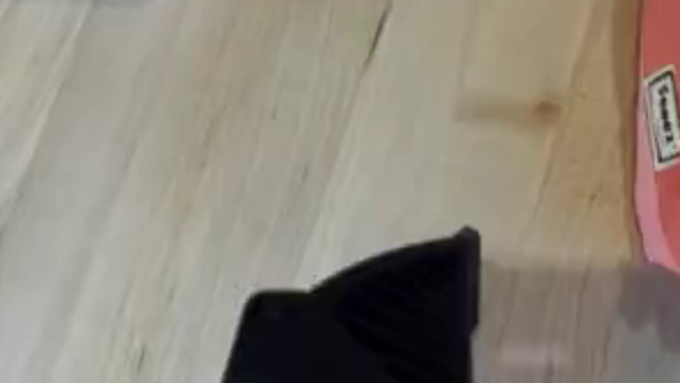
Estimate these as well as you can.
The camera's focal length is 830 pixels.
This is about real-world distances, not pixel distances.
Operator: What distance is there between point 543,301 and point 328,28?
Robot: approximately 6.3 inches
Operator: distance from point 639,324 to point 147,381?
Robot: approximately 8.4 inches
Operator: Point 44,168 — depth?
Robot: approximately 16.3 inches
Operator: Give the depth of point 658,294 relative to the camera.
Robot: approximately 13.1 inches
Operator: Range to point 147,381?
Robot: approximately 14.9 inches
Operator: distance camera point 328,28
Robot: approximately 15.5 inches
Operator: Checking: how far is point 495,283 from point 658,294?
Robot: approximately 2.7 inches
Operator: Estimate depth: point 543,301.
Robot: approximately 13.5 inches
